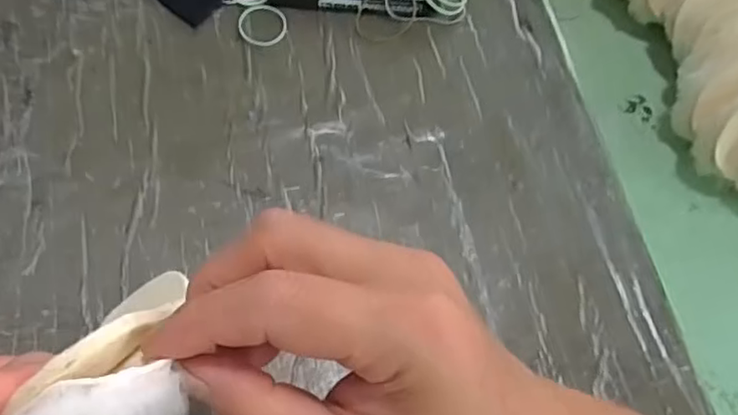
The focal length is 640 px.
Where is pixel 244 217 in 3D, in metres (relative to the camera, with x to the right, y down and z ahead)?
(-0.094, 0.008, 0.474)

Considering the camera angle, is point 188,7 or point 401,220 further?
point 188,7

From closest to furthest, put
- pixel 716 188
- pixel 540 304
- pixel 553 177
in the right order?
pixel 540 304
pixel 553 177
pixel 716 188

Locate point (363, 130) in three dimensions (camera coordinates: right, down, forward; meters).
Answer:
(-0.006, -0.060, 0.513)

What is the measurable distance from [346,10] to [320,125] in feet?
0.364

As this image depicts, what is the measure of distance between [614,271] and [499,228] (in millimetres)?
82

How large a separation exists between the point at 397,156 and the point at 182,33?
0.695ft

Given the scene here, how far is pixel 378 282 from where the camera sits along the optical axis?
0.589ft

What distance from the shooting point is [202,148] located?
1.614 ft

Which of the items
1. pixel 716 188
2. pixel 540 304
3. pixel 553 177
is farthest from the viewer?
pixel 716 188

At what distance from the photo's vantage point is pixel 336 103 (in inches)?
20.57

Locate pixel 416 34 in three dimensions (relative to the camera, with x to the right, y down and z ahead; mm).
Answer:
(36, -143, 557)

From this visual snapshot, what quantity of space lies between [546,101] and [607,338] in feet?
0.623

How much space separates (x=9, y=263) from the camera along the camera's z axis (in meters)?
0.431

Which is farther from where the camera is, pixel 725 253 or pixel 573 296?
pixel 725 253

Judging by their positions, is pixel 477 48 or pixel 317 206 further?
pixel 477 48

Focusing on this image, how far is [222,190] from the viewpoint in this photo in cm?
47.8

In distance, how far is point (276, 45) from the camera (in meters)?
0.540

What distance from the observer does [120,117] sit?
19.52 inches

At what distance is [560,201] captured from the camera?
1.640ft

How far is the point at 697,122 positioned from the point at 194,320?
502mm

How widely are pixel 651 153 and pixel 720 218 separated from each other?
0.075 meters

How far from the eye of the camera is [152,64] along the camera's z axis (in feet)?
1.706
